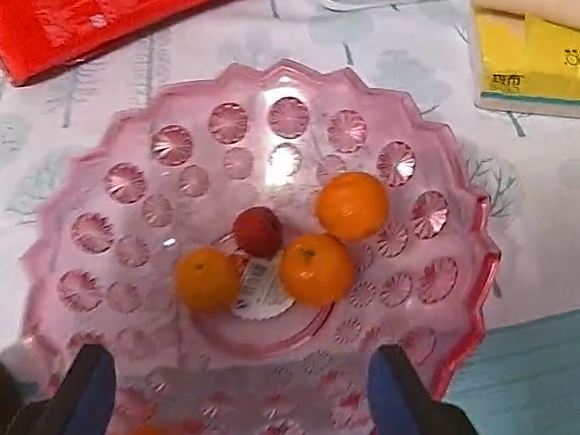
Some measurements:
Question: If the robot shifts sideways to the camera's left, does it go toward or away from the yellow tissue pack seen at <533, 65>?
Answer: Away from.

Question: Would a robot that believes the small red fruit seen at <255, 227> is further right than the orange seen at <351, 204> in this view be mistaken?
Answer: Yes.

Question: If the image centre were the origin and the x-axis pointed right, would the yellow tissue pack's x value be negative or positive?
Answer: Positive.

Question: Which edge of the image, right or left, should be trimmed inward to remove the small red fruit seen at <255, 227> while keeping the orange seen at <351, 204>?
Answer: Left.

